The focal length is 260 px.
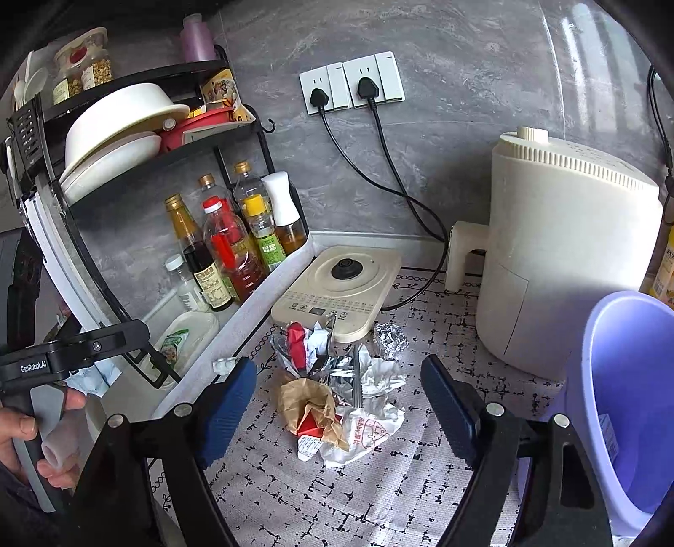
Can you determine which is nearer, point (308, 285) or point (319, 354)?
point (319, 354)

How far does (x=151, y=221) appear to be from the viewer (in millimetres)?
428

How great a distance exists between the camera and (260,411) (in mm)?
302

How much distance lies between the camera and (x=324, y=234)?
55.8 cm

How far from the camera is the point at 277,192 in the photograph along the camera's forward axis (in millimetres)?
457

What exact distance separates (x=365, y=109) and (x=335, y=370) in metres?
0.397

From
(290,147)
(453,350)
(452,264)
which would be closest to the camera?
(453,350)

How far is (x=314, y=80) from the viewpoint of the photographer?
340 mm

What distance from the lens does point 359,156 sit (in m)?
0.416

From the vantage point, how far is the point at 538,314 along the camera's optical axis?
199 mm

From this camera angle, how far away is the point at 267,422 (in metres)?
0.288

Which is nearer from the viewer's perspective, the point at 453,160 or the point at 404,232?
the point at 453,160

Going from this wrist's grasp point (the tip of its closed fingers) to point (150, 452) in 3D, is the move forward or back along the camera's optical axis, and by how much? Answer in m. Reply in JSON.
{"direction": "back", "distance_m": 0.075}

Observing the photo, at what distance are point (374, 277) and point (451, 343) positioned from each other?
6.81 inches

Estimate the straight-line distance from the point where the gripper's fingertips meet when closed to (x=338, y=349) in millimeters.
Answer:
242

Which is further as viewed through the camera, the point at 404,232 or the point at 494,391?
the point at 404,232

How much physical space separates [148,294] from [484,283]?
1.986 ft

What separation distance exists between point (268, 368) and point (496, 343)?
0.312m

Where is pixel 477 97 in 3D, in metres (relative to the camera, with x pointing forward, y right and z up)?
(0.261, 0.207, 0.281)

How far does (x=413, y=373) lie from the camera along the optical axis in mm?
305

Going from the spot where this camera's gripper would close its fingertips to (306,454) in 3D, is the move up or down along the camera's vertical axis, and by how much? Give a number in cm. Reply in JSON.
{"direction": "down", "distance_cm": 14.3}

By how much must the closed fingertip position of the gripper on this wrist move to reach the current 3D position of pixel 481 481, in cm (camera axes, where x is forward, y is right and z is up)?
(-8.6, 3.5, -1.1)

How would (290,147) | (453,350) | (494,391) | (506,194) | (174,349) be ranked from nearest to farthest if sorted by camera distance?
(506,194)
(494,391)
(453,350)
(174,349)
(290,147)

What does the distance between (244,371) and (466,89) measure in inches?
16.96

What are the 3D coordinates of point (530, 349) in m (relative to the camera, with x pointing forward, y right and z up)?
(0.225, 0.215, -0.068)

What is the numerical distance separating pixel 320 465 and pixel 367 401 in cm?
9.4

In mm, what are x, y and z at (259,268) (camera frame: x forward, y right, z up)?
(484, -150, 38)
